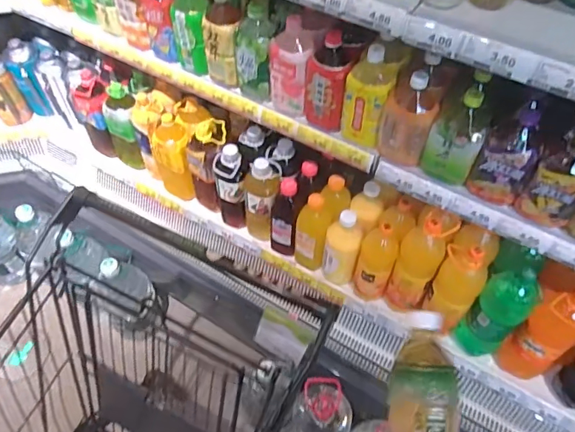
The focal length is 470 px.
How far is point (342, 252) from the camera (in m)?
1.142
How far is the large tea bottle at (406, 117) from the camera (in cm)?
91.6
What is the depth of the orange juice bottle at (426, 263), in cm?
110.0
